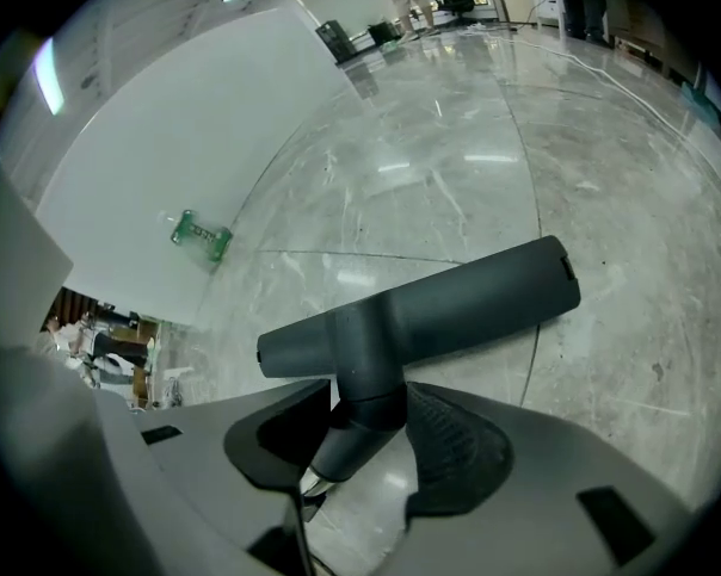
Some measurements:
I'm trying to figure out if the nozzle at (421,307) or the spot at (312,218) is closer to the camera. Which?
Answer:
The nozzle at (421,307) is closer.
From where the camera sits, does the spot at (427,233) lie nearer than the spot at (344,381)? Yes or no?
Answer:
no
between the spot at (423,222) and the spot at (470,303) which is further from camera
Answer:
The spot at (423,222), by depth.
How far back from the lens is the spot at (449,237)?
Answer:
Its depth is about 138 mm.
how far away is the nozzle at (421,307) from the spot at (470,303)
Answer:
About 28 mm.
